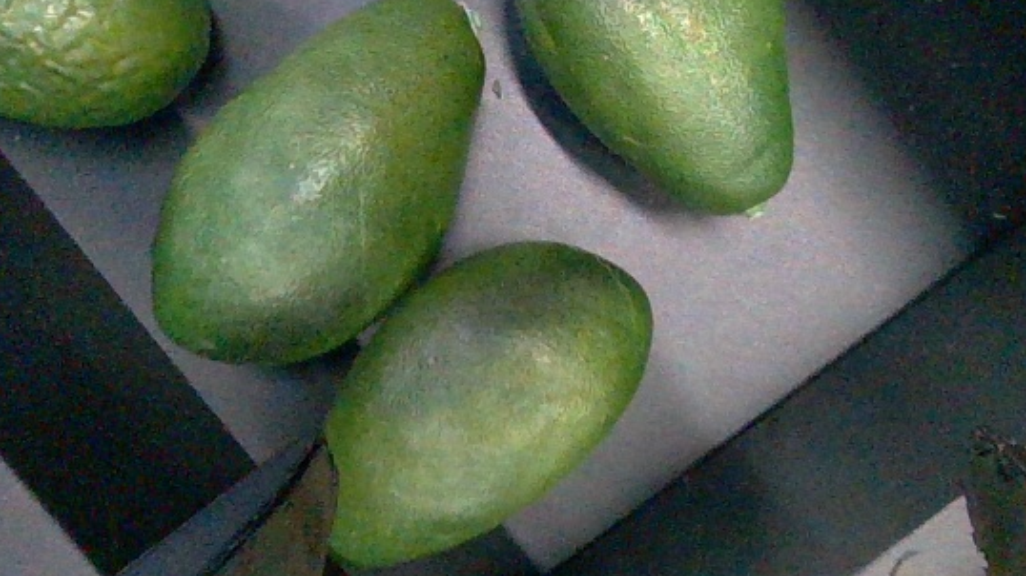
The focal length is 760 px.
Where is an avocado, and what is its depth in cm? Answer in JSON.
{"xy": [309, 203], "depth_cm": 14.9}
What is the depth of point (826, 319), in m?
0.219
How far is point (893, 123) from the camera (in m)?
0.214
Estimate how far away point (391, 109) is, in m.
0.155
